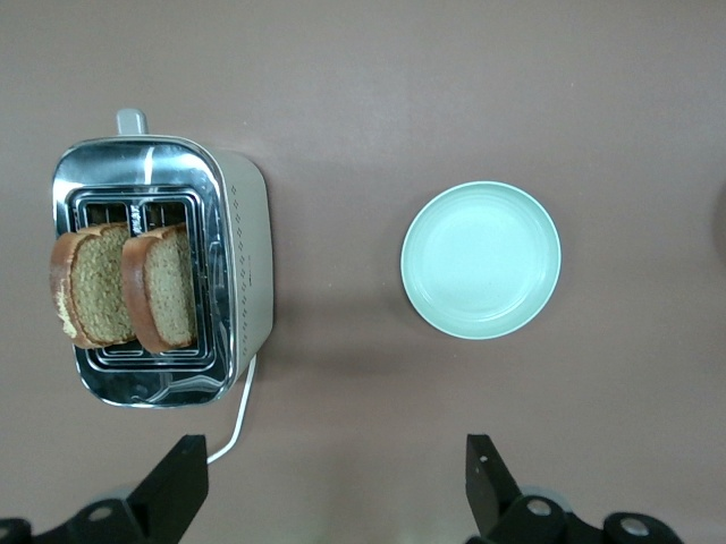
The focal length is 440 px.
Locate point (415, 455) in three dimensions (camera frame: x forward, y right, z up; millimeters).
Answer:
(621, 69, -252)

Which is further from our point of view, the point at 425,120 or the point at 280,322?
the point at 280,322

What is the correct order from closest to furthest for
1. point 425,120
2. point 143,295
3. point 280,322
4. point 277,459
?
point 143,295 < point 425,120 < point 280,322 < point 277,459

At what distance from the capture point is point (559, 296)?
0.578 m

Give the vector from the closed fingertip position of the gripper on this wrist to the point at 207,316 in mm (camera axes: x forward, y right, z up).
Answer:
(236, -135, 26)

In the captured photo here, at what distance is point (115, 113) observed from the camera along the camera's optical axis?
1.765 feet

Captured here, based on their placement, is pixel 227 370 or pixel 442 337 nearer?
pixel 227 370

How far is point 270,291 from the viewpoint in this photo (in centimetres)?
54.9

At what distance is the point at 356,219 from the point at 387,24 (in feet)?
0.765

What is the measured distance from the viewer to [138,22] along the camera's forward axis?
20.39 inches

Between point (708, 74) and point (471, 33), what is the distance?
29.0 centimetres

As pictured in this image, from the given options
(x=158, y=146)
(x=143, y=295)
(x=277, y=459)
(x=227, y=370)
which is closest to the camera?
(x=143, y=295)

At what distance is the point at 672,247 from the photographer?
56.5 cm

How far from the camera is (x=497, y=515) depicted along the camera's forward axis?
0.377 ft

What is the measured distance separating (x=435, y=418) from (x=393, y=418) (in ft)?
0.191

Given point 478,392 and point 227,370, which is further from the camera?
point 478,392

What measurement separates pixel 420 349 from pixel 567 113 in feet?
1.148

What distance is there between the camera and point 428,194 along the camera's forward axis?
554 mm

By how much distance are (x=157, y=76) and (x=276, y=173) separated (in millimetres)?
183

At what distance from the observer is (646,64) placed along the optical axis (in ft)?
1.718

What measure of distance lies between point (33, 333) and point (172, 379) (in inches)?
12.89

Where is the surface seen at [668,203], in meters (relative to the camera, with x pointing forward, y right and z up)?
(0.554, 0.384, 0.094)

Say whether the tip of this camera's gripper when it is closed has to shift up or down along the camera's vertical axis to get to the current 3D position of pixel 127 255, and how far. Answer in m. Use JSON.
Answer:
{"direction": "up", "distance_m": 0.079}

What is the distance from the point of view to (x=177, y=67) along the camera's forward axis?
1.730 feet

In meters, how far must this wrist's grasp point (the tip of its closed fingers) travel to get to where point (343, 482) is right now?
0.521

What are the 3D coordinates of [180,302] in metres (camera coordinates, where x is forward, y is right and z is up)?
(0.393, -0.167, -0.023)

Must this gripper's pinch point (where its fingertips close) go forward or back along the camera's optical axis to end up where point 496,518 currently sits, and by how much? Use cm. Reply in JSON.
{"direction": "back", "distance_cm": 5.0}
